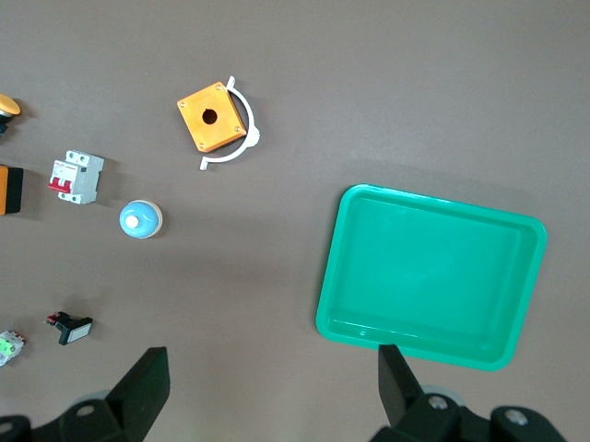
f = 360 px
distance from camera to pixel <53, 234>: 60.5 centimetres.
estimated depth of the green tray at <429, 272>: 59.4 centimetres.
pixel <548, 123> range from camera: 55.6 centimetres.
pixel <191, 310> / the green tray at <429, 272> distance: 41.0 centimetres.
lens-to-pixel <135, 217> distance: 55.8 centimetres.
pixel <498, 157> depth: 56.6 centimetres.
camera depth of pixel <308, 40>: 55.0 centimetres.
